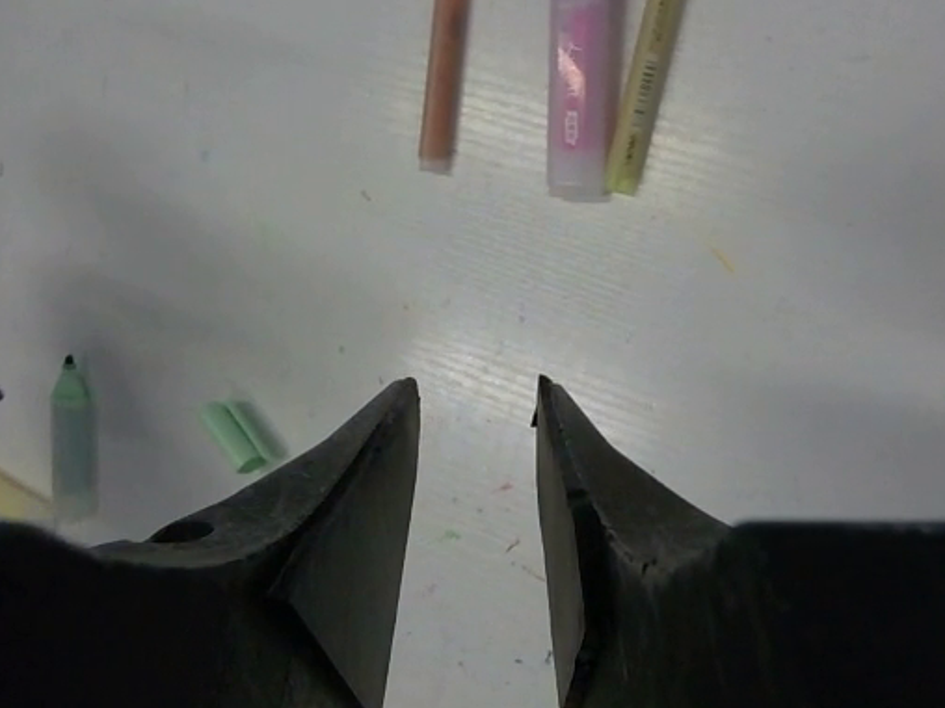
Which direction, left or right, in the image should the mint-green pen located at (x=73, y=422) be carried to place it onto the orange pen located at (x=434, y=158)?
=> right
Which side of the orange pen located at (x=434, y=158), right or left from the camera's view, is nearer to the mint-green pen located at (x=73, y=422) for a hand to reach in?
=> left
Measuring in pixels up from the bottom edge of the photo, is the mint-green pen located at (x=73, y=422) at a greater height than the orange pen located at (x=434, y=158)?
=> no
